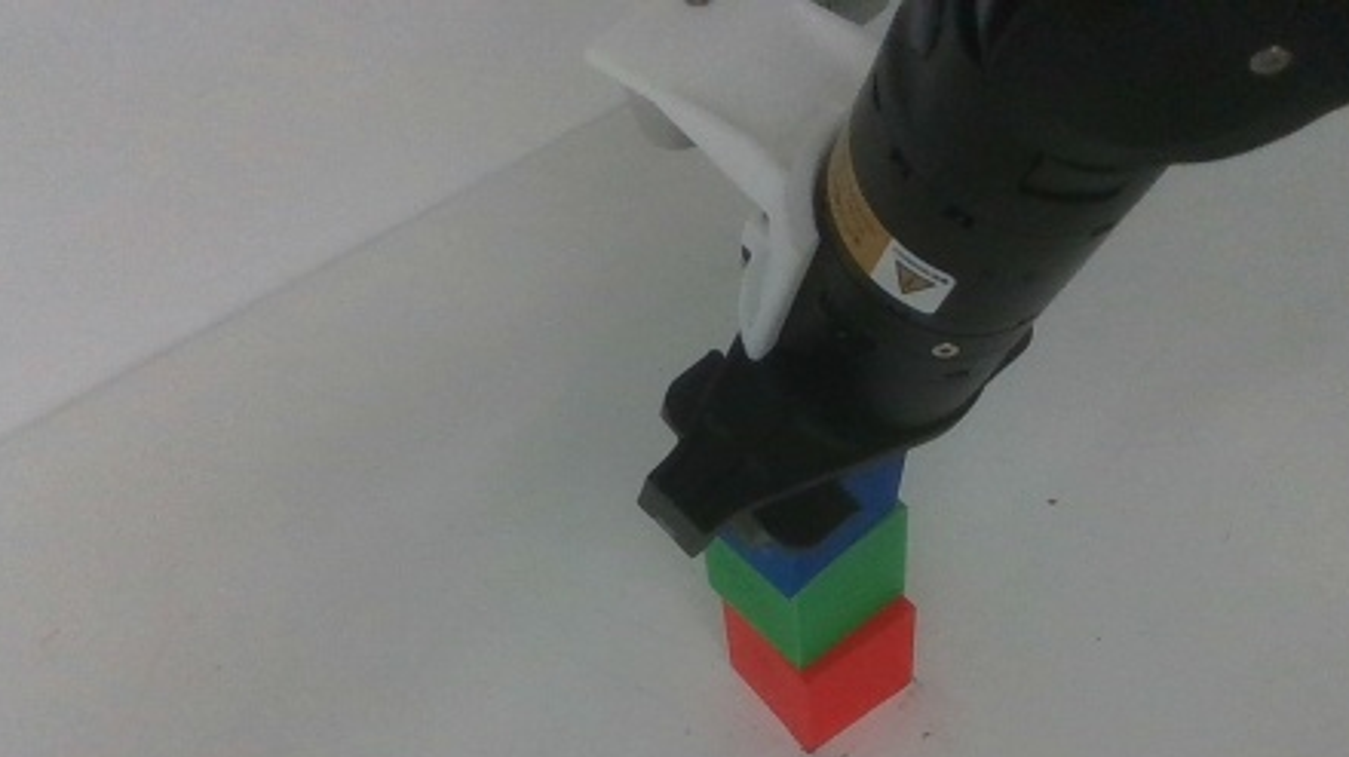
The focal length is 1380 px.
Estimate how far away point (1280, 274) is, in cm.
62.0
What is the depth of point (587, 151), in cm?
71.5
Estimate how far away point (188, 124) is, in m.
0.598
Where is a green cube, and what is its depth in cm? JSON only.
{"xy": [807, 617], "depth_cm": 45.1}
